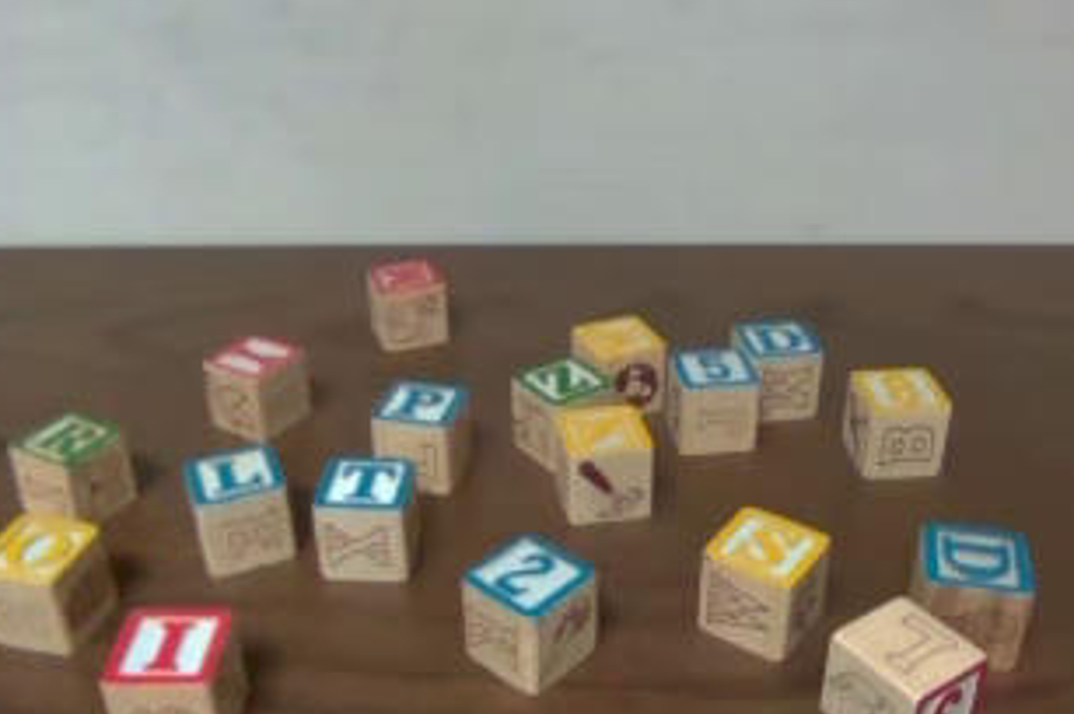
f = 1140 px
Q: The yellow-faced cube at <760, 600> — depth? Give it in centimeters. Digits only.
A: 34.0
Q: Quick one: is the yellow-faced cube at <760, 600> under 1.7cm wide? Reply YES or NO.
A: NO
